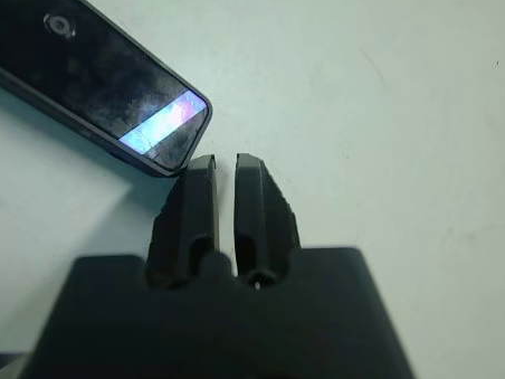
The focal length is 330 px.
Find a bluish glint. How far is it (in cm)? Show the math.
Pixel: (187, 105)
Endpoints: (131, 147), (198, 96)
Size in the image = sqrt((198 - 131)^2 + (147 - 96)^2) = 84 px
Real size: about 2.5 cm
Depth = focal length * real size / size in the image = 330 * 2.5 / 84 = 9.8 cm
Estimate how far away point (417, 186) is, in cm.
18.8
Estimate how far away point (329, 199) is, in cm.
14.8
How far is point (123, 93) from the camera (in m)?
0.086
